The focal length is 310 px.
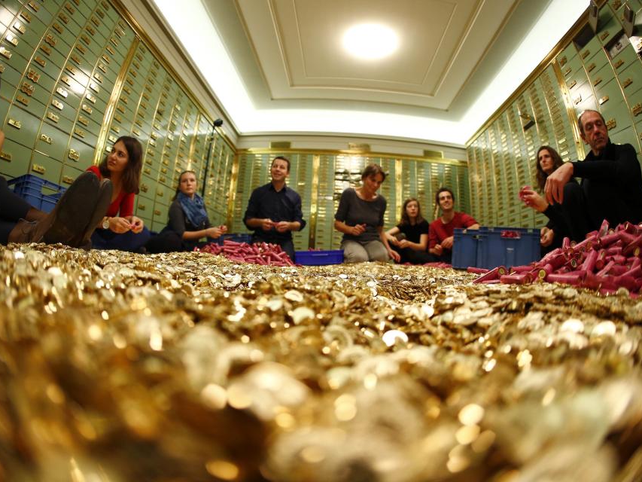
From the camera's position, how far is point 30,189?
1.93m

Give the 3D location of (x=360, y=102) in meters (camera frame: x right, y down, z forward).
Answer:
(0.62, -2.23, 4.99)

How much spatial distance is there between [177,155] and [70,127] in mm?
1391

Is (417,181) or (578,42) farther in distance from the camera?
(417,181)

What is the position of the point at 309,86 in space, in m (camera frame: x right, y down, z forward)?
(-0.18, -2.31, 4.61)

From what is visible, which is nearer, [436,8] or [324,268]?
[324,268]

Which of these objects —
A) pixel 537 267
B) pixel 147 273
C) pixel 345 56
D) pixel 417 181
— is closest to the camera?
pixel 147 273

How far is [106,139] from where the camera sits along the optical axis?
2.78 meters

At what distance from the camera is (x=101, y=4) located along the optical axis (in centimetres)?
264

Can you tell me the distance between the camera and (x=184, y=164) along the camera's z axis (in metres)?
3.96

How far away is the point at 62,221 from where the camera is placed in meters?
1.15

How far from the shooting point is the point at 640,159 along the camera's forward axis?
9.02 ft

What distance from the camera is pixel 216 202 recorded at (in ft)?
16.3

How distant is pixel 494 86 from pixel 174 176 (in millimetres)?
4531

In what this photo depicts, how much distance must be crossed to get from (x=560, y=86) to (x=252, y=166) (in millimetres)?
4385

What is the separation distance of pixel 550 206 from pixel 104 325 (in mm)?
2728

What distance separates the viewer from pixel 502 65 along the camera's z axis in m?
4.03

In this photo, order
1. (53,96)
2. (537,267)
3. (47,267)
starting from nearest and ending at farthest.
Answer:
(47,267) → (537,267) → (53,96)

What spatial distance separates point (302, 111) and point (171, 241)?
3.75m

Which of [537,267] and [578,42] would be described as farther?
[578,42]

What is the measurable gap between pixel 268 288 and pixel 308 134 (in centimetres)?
539

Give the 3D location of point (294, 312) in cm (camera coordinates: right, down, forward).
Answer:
(-3, 9, 37)

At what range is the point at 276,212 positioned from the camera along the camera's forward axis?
3160 mm
